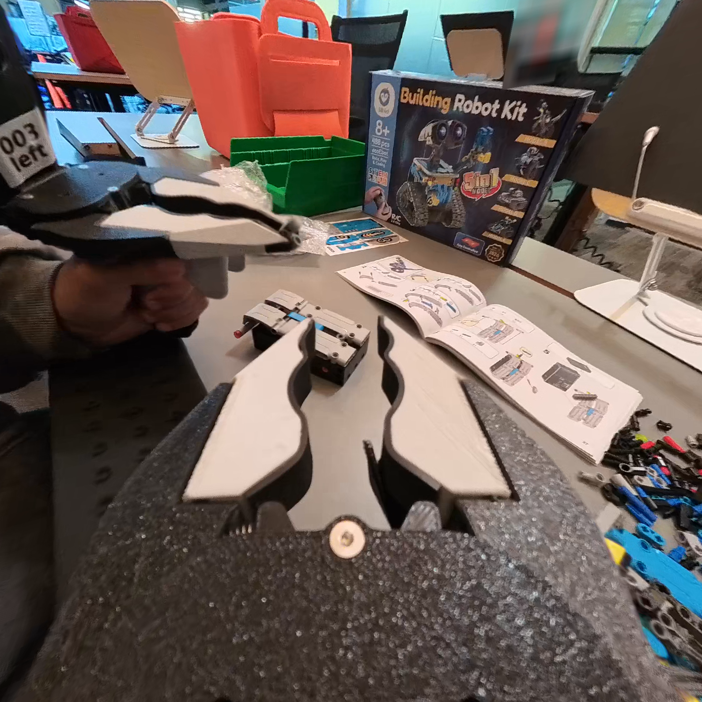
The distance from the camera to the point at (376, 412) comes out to 26.0 cm.
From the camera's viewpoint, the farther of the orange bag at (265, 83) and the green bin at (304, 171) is the orange bag.
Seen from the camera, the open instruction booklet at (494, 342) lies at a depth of 32.8 cm.
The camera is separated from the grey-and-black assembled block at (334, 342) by 27.5 cm.
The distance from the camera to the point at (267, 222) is 18.0 cm.
